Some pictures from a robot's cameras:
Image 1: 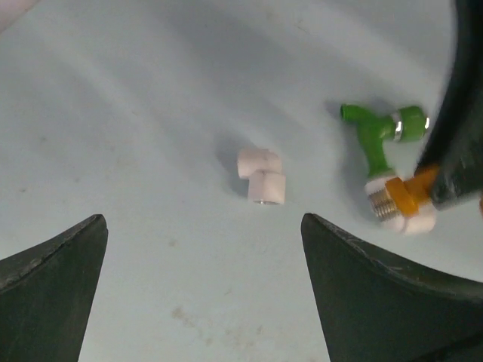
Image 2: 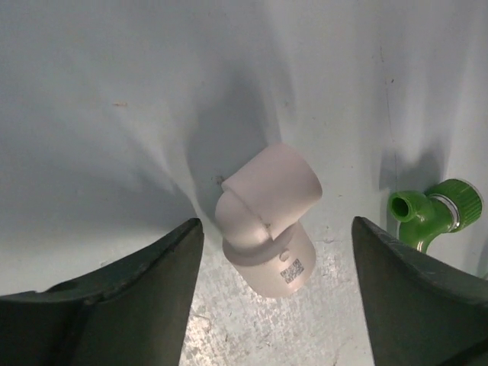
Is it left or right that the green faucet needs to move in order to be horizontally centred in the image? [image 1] left
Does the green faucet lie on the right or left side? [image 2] right
